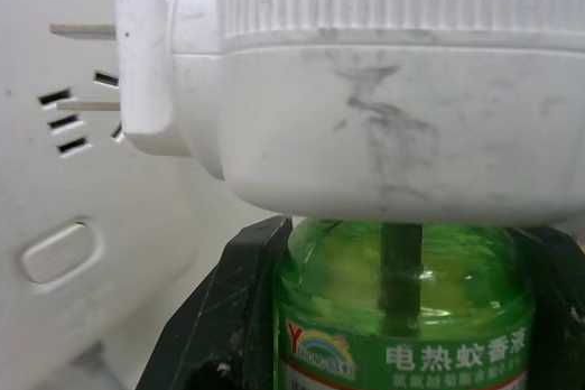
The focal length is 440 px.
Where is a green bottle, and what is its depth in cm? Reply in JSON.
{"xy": [372, 351], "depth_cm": 5.9}
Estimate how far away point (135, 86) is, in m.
0.068
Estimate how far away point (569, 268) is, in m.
0.068
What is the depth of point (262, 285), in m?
0.069
